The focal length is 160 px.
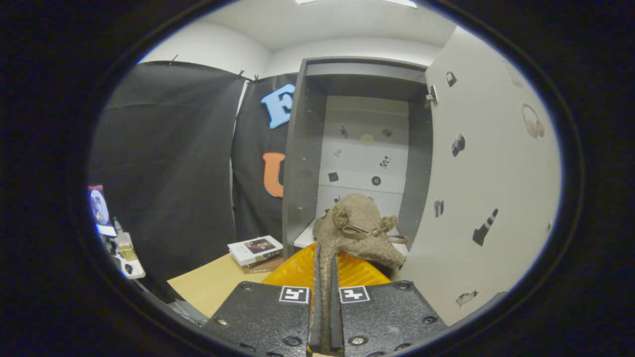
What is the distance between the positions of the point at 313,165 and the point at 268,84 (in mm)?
960

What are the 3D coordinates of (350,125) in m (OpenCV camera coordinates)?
(0.121, -0.288, 0.632)

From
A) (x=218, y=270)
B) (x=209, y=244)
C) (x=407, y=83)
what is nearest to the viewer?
(x=407, y=83)

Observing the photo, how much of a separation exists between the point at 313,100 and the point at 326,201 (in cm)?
45.3

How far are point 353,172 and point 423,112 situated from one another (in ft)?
1.242

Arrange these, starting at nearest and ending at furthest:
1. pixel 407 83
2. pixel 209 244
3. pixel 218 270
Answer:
pixel 407 83
pixel 218 270
pixel 209 244

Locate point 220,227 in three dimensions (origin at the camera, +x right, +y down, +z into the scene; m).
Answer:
(-0.738, 0.355, 0.972)

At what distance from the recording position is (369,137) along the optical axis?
61.7cm

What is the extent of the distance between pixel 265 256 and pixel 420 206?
669 mm

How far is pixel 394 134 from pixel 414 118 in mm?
127

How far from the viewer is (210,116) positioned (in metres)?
0.816

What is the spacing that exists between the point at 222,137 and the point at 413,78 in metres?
1.158

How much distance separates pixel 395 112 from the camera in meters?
0.578

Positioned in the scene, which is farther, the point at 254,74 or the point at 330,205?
the point at 254,74

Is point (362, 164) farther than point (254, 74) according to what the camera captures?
No

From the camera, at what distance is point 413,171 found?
49.2 centimetres

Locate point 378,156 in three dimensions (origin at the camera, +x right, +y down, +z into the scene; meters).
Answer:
(0.225, -0.131, 0.615)

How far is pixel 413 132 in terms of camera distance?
0.500 m

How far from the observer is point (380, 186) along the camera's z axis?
2.036ft

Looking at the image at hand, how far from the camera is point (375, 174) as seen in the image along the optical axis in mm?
622

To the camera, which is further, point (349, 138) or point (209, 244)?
point (209, 244)

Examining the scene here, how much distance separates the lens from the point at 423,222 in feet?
1.119

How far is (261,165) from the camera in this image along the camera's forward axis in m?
0.972
